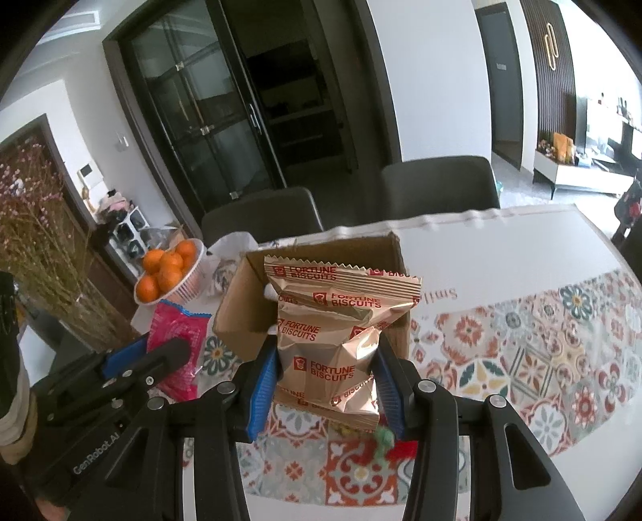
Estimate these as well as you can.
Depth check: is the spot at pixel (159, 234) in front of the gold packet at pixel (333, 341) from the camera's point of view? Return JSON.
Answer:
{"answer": false}
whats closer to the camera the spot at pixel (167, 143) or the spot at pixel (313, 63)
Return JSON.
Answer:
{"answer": "spot at pixel (167, 143)"}
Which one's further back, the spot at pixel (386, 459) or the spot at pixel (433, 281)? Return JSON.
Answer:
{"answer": "spot at pixel (433, 281)"}
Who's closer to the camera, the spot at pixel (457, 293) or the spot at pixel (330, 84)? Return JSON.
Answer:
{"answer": "spot at pixel (457, 293)"}
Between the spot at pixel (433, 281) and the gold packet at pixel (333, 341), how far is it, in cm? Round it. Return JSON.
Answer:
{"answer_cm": 40}
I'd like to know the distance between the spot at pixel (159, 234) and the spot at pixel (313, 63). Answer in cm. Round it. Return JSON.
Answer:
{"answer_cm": 268}
